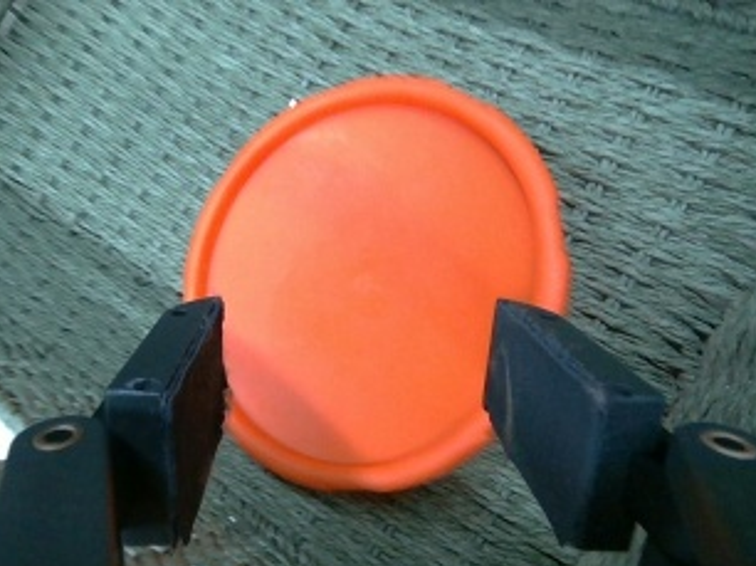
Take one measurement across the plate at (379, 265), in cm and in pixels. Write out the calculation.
Physical span ≈ 15.4 cm
Opposite edges: (264, 467), (474, 100)
Span in the image = √((474 - 264)² + (467 - 100)²) = 423 px
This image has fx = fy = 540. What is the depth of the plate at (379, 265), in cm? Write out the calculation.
Depth = focal length × physical span / span in the image = 540 × 15.4 / 423 = 19.7 cm
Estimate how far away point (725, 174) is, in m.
0.185
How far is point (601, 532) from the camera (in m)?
0.072
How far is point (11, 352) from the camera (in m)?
0.226
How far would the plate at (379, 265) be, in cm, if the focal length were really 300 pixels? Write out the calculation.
Depth = focal length × physical span / span in the image = 300 × 15.4 / 423 = 10.9 cm
